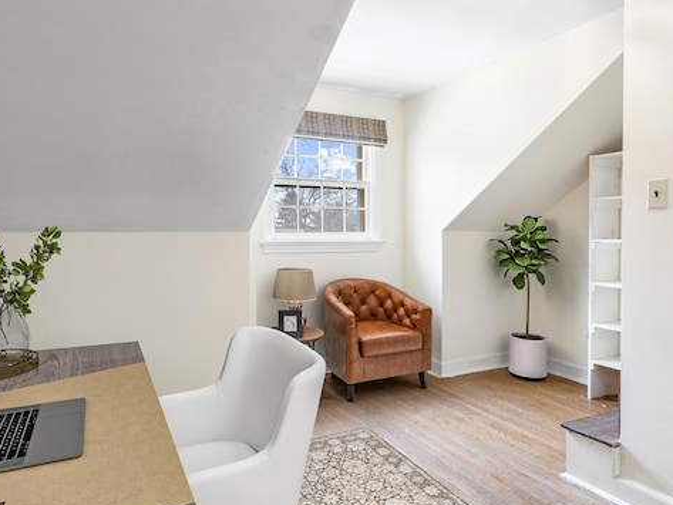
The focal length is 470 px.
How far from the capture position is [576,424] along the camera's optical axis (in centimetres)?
228

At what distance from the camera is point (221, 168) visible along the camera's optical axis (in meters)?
2.00

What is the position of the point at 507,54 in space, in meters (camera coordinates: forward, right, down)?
(3.19, 1.18, -1.37)

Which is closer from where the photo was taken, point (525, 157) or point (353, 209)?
point (525, 157)

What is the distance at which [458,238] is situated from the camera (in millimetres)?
3902

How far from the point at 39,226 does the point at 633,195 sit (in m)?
2.52

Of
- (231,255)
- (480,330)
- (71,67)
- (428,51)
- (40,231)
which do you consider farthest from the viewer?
(480,330)

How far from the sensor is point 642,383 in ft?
6.47

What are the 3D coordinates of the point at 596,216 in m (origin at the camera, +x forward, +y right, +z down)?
(3.45, 1.91, -0.27)

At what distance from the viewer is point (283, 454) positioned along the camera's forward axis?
1.17m

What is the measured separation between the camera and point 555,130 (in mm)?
3073

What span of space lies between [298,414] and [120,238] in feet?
4.52

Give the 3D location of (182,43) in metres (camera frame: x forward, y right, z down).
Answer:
(1.45, -0.49, -0.67)

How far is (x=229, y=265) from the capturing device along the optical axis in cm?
236

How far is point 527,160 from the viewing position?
10.7 ft

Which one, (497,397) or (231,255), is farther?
(497,397)

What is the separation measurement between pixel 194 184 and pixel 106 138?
0.42 metres

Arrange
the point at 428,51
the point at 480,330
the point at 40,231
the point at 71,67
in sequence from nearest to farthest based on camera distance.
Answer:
1. the point at 71,67
2. the point at 40,231
3. the point at 428,51
4. the point at 480,330

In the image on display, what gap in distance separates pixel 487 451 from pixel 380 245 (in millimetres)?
2002

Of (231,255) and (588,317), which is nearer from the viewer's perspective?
(231,255)

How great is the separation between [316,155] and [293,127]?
2.14 metres

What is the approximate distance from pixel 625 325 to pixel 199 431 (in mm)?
1769

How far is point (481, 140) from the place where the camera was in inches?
137
